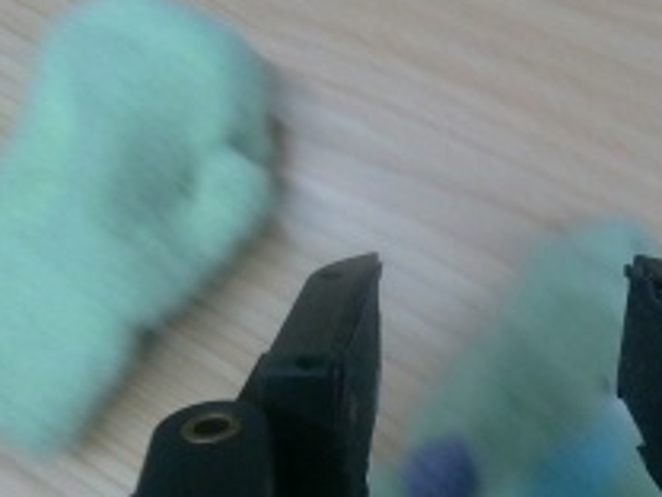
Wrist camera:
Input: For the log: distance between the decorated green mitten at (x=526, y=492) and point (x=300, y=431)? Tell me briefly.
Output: 3 inches
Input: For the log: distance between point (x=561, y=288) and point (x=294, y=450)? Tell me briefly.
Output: 3 inches
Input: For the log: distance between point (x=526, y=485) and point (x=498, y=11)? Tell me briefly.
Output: 6 inches
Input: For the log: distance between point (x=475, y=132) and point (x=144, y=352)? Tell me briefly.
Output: 4 inches
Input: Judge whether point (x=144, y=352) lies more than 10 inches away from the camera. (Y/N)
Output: N
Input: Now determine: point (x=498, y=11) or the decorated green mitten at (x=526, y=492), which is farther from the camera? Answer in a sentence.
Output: Point (x=498, y=11) is more distant.
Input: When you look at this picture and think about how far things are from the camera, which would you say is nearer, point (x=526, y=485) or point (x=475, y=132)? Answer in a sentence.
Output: Point (x=526, y=485) is nearer the lens.
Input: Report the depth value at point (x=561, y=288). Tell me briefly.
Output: Approximately 6 inches.
